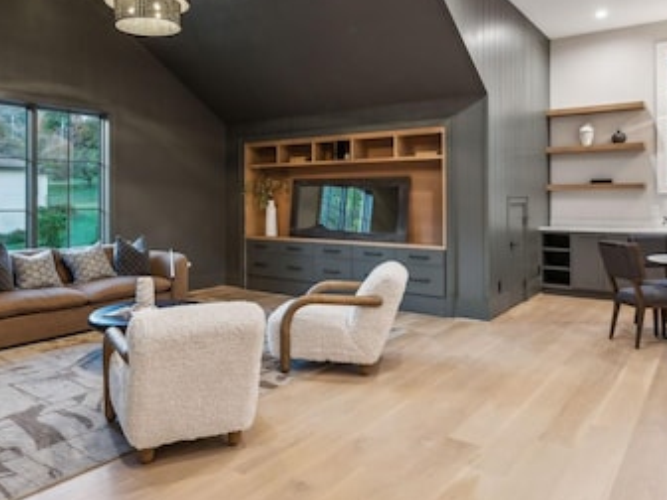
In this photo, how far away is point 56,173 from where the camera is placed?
19.8ft

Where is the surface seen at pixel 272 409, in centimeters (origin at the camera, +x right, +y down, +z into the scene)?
(-36, 92, 345)

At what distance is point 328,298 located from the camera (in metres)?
3.83

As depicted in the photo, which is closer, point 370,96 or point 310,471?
point 310,471

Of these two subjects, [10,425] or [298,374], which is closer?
[10,425]

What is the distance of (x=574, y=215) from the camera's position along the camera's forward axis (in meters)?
7.59

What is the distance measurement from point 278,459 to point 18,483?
116 cm

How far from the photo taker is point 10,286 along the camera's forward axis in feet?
15.9

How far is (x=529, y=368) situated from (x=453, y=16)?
299 centimetres

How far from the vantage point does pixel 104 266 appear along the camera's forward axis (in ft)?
18.9

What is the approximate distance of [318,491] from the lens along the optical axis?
2.58 meters

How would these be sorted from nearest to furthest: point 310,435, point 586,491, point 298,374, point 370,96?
point 586,491 < point 310,435 < point 298,374 < point 370,96

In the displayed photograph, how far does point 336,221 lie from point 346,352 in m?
3.09

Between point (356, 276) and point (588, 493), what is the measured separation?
4.24 meters

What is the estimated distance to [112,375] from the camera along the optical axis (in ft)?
10.2

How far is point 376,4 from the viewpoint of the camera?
5.12 metres

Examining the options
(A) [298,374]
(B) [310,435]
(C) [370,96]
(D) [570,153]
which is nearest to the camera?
(B) [310,435]

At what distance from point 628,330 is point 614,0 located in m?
3.50

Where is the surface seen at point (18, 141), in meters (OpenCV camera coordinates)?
(-3.19, -1.10, 5.68)

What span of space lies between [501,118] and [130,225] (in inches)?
170

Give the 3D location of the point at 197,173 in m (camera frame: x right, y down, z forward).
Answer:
(-1.79, -1.01, 7.50)

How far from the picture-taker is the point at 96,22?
619 cm

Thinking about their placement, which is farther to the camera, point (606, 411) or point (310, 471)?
point (606, 411)
